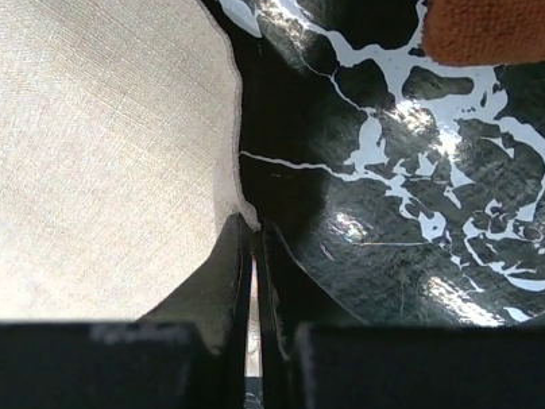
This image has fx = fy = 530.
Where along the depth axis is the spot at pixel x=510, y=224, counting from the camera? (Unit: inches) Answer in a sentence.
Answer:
From where the picture was taken, the spot at pixel x=510, y=224 is about 6.4 inches away.
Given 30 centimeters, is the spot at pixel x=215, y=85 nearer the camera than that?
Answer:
Yes.
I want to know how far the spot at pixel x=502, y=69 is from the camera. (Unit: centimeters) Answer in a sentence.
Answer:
The distance from the camera to the spot at pixel x=502, y=69 is 13.0 centimeters.
